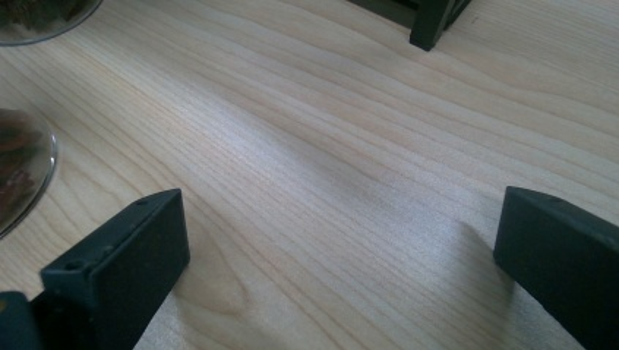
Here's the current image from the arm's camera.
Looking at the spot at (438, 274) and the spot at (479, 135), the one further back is the spot at (479, 135).
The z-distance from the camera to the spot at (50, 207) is 10.4 cm.
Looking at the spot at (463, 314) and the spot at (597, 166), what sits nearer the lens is the spot at (463, 314).
